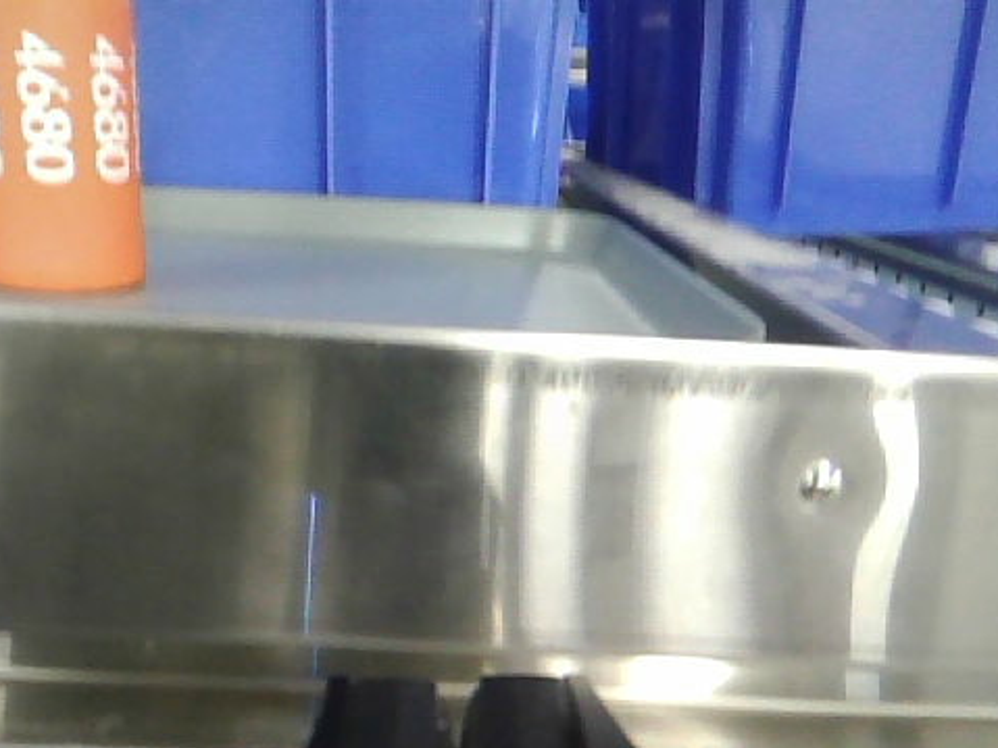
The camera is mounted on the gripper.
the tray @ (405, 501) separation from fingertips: 9 cm
